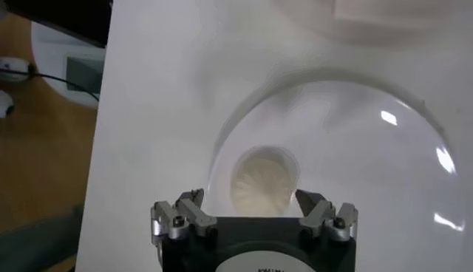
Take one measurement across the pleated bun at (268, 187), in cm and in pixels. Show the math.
Actual size: about 7.4 cm
Endpoints: (232, 185), (290, 189)
Size in the image = sqrt((290 - 232)^2 + (189 - 185)^2) = 58 px
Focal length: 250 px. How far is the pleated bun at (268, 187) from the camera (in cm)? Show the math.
Distance = focal length * actual size / size in the image = 250 * 7.4 / 58 = 31.9 cm
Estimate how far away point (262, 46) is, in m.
0.341
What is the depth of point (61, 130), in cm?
112.9
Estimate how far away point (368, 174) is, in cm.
32.1
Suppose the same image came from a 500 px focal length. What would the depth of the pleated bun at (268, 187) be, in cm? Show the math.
Distance = focal length * actual size / size in the image = 500 * 7.4 / 58 = 63.8 cm
